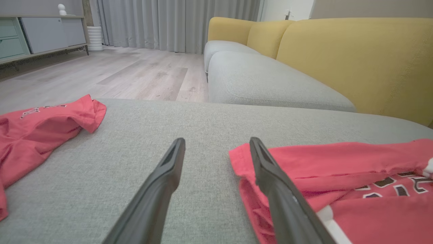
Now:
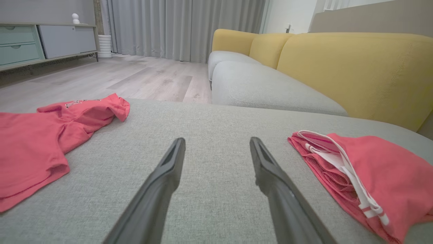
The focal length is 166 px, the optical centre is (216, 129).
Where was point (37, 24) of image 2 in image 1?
[19, 16]
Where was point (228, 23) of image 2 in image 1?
[224, 10]
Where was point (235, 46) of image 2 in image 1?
[232, 36]
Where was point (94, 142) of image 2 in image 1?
[49, 166]
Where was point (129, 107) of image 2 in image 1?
[104, 112]
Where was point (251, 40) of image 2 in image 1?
[248, 28]
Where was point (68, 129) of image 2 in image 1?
[15, 150]
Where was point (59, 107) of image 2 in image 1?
[7, 121]
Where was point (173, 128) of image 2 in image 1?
[155, 140]
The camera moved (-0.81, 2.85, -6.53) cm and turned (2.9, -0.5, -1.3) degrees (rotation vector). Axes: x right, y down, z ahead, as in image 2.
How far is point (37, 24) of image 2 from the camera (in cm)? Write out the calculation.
Same point in image 1: (19, 16)
Lens distortion: too large to triangulate
Depth by eye ≈ 144.4 cm
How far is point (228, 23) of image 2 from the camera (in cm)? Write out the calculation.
Same point in image 1: (224, 10)
Lens distortion: small
With the camera's turn undone = (224, 10) rotated by (-2.9, 0.5, 1.3) degrees = (228, 22)
Parallax in y = 22 - 23 = -1 px, too small to triangulate
Depth by eye ≈ 328.1 cm
